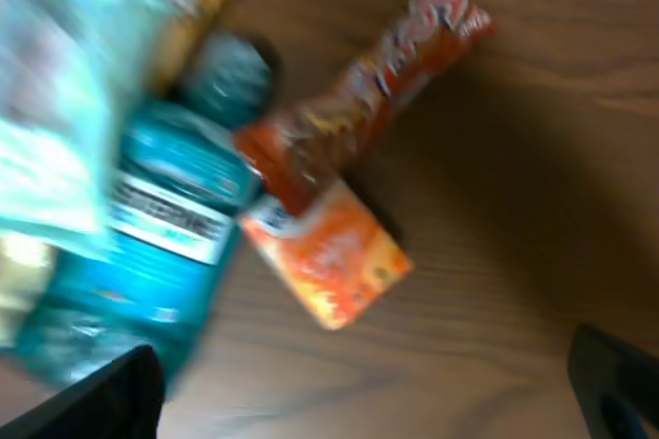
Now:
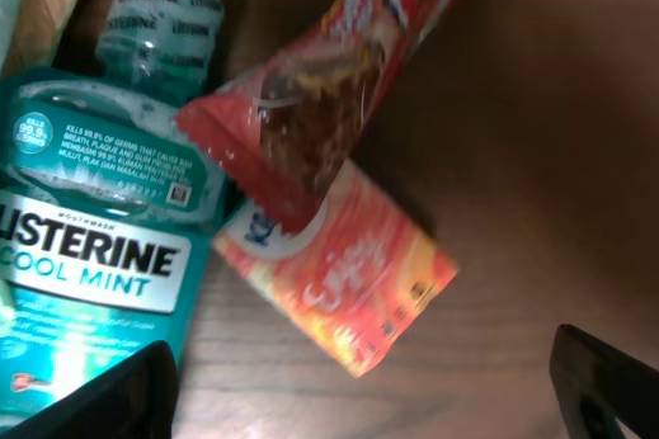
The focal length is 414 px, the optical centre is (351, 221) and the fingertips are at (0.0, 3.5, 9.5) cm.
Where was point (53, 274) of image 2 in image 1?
[145, 228]
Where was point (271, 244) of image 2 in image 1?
[282, 228]
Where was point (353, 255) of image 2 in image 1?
[339, 244]
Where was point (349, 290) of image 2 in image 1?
[333, 266]
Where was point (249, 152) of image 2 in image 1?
[275, 163]
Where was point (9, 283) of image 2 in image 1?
[117, 231]
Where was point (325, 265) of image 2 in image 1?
[319, 248]
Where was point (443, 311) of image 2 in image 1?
[401, 301]
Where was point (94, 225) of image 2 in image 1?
[175, 200]
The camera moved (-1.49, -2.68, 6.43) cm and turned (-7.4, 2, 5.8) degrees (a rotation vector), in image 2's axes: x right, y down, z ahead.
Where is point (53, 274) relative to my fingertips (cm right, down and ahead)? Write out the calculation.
Match in image 1: (145, 228)
Lens distortion: small
Without the rotation = (145, 228) rotated by (7.4, -2, -5.8) degrees = (125, 196)
Disparity in y = 196 - 274 = -78 px
Pixels from centre = 196 - 221 = -25 px
Depth = (focal length * move down - pixels from centre * move ahead) / disparity = (414 * (-2.68) - (-25) * 6.43) / (-78) = (-1109.52 - (-160.75)) / (-78) = -948.77 / (-78) = 12.2 cm
Right of the camera = (x - centre x) * depth / focal length = (53 - 351) * 12.2 / 414 = -8.8 cm
Down from the camera = (y - centre y) * depth / focal length = (274 - 221) * 12.2 / 414 = 1.6 cm
From the fingertips = (right, down, depth) - fingertips = (-8.8, 1.6, 12.2) - (0.0, 3.5, 9.5) = (-8.8, -1.9, 2.7) cm
Would the fingertips close on that exact spot? no
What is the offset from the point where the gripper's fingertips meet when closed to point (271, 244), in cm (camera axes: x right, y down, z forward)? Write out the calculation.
Match in image 1: (282, 228)
Lens distortion: small
Without the rotation = (282, 228) rotated by (7.4, -2, -5.8) degrees = (265, 182)
Disparity in y = 182 - 244 = -62 px
Pixels from centre = 182 - 221 = -39 px
Depth = (focal length * move down - pixels from centre * move ahead) / disparity = (414 * (-2.68) - (-39) * 6.43) / (-62) = (-1109.52 - (-250.77)) / (-62) = -858.75 / (-62) = 13.9 cm
Right of the camera = (x - centre x) * depth / focal length = (271 - 351) * 13.9 / 414 = -2.7 cm
Down from the camera = (y - centre y) * depth / focal length = (244 - 221) * 13.9 / 414 = 0.8 cm
From the fingertips = (right, down, depth) - fingertips = (-2.7, 0.8, 13.9) - (0.0, 3.5, 9.5) = (-2.7, -2.7, 4.4) cm
Would the fingertips close on that exact spot? no
